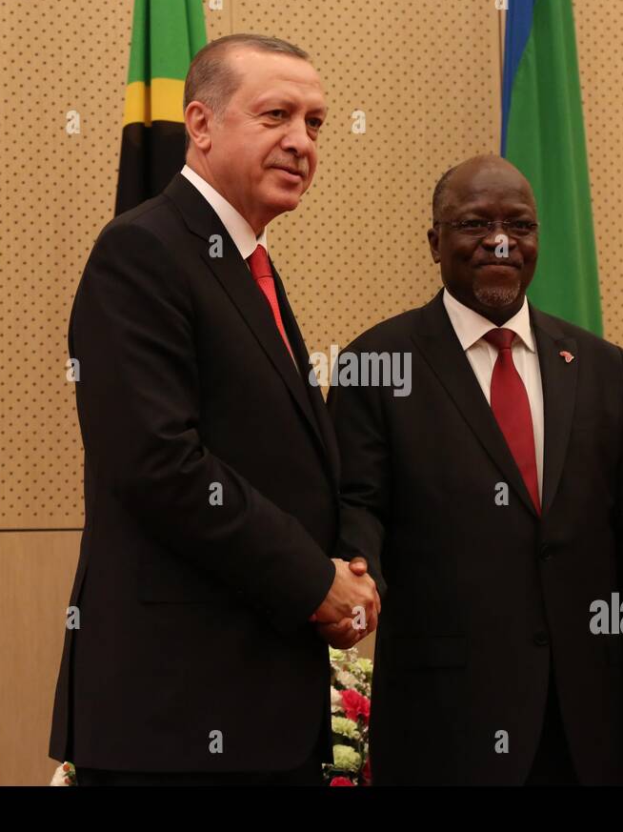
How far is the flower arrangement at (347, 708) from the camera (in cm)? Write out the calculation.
Endpoints: (351, 649), (348, 785)
Actual size ≈ 30.1 cm
Size in the image = √((351 − 348)² + (785 − 649)²) = 136 px
Focal length ≈ 1320 px
Distance = focal length × actual size / size in the image = 1320 × 30.1 / 136 = 292.1 cm
